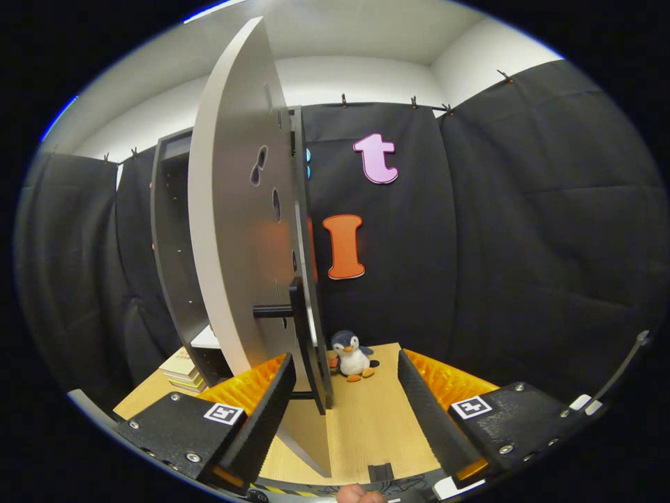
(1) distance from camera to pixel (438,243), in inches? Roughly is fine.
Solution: 38 in.
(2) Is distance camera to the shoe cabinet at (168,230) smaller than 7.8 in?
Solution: No.
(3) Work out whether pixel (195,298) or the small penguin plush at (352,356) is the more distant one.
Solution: The small penguin plush at (352,356).
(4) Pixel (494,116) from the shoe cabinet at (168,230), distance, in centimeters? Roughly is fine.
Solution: 126 cm.
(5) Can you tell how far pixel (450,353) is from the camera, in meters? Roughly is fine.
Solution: 1.02 m.
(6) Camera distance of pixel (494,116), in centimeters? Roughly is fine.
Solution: 62 cm.
